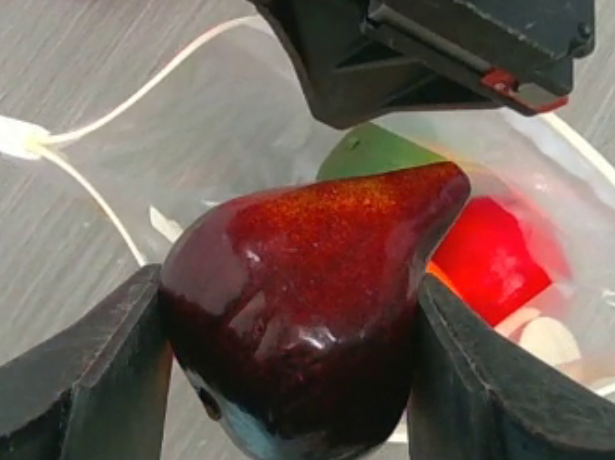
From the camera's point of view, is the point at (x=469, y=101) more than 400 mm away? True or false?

false

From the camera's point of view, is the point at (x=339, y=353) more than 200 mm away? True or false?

false

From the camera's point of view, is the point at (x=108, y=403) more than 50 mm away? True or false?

true

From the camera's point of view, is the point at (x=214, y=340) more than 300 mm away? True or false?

false

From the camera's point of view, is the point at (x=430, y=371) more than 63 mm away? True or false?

true

